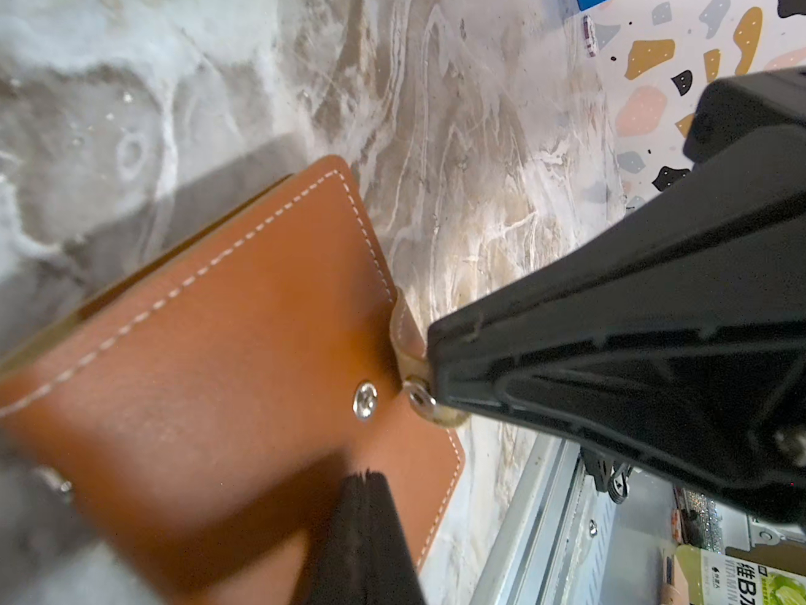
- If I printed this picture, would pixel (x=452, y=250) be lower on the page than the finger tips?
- No.
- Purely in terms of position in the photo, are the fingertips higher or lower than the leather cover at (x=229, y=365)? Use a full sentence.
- The fingertips are lower in the photo.
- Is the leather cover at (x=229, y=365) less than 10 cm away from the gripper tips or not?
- Yes
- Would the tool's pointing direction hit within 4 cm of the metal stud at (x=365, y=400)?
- Yes
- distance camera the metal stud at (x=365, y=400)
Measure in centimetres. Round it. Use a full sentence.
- The image puts the metal stud at (x=365, y=400) at a depth of 10 cm.
